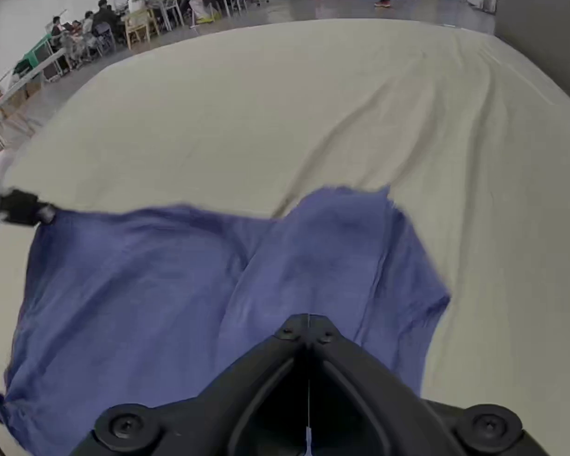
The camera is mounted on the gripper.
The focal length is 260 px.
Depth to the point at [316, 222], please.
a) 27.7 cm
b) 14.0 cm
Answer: a)
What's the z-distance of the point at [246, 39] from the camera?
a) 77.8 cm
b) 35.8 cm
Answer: a)
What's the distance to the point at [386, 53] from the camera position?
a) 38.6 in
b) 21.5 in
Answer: b)
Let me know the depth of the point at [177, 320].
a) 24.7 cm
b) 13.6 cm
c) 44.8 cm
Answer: a)
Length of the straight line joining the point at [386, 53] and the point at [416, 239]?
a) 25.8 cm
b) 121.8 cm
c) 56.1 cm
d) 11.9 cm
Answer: c)
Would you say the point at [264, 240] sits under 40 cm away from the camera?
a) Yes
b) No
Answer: a)
